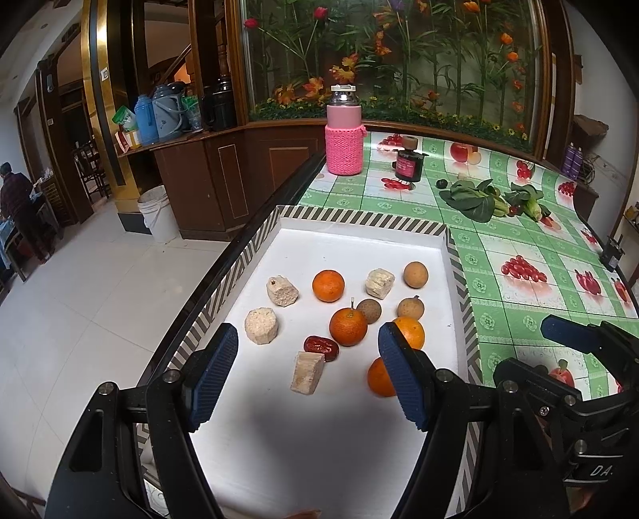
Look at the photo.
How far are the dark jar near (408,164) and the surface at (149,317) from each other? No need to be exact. Estimated: 139 cm.
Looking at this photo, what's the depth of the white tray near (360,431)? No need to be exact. Maybe 14 cm.
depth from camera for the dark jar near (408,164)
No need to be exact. It's 44 cm away.
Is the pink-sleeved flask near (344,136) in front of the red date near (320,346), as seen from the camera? no
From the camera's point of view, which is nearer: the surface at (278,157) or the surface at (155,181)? The surface at (278,157), it seems.
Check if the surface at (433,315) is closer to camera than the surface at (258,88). yes
